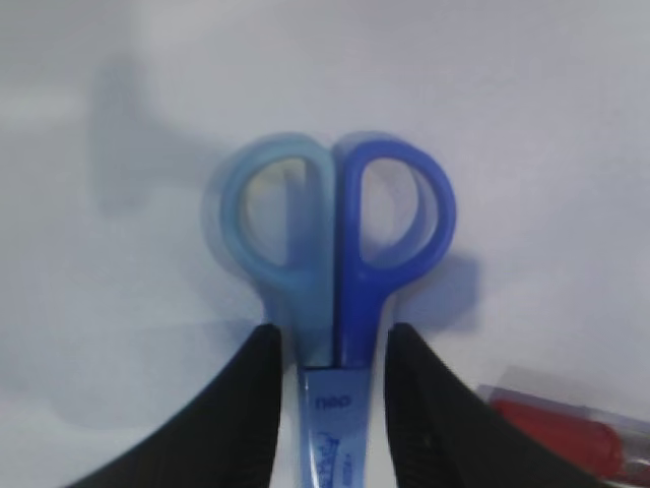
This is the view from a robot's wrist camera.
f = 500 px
Someone named the side of the red glue tube at pixel (612, 452) that the blue scissors at pixel (335, 294) is on and got it right. Which side did they name, right or left?
left
If the red glue tube at pixel (612, 452) and the blue scissors at pixel (335, 294) traded places, would the red glue tube at pixel (612, 452) end up to the right or left of the blue scissors at pixel (335, 294)?
left
